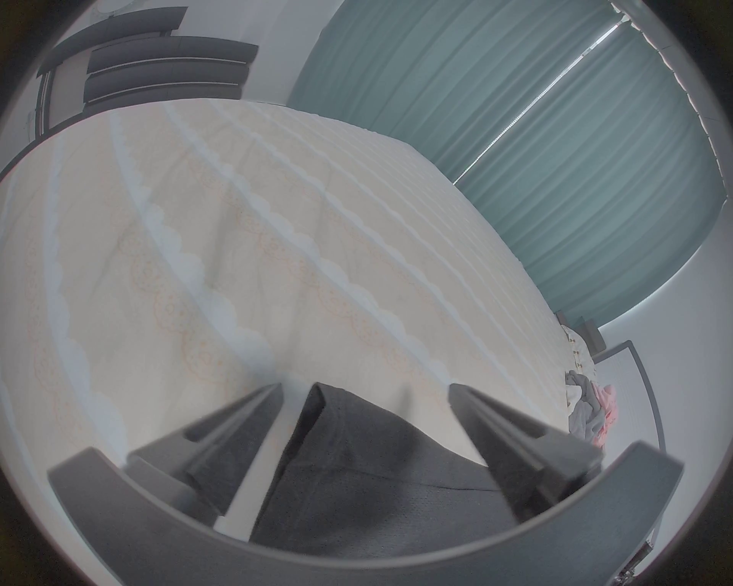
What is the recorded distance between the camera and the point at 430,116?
38.63 inches

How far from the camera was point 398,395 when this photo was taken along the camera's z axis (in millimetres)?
117

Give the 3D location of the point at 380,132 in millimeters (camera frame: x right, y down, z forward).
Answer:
(109, -1126, 1158)

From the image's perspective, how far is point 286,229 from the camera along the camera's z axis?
0.452 feet

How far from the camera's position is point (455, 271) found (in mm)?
266

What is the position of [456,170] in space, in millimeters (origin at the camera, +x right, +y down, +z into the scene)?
(592, -796, 1095)

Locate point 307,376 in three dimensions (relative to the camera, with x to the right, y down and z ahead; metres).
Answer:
(-0.029, 0.042, 0.095)

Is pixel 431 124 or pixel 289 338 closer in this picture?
pixel 289 338

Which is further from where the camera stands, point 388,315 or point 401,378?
point 388,315

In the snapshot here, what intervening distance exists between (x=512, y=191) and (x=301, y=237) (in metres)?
1.44

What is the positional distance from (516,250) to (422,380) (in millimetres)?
1497

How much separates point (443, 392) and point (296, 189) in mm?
220

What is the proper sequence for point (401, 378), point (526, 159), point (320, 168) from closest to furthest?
point (401, 378) < point (320, 168) < point (526, 159)

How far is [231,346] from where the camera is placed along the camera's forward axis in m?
0.08

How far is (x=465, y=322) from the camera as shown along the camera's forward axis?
8.26 inches

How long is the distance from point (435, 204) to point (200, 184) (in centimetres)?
43.2

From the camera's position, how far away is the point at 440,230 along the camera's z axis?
32.3 cm

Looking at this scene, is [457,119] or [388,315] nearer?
[388,315]

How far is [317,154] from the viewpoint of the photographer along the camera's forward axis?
23.8cm

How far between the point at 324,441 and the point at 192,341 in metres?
0.07

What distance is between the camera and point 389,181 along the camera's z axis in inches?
12.78

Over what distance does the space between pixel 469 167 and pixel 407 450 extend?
145.9 centimetres

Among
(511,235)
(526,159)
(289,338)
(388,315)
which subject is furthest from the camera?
(511,235)
